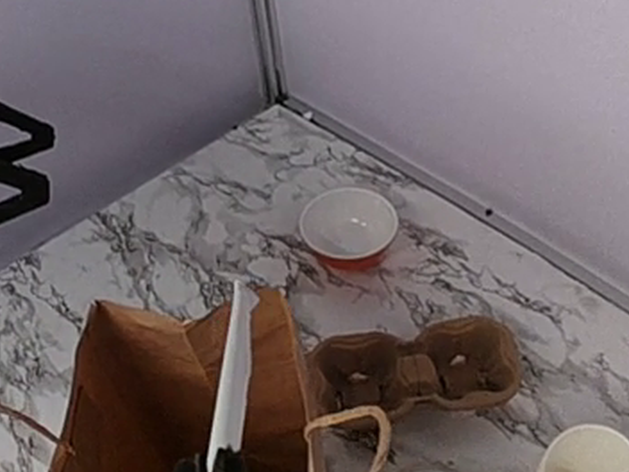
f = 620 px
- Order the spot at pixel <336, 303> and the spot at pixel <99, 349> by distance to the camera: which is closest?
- The spot at pixel <99, 349>
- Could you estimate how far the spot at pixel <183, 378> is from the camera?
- 39 cm
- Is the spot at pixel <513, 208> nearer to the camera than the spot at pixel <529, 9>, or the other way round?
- The spot at pixel <529, 9>
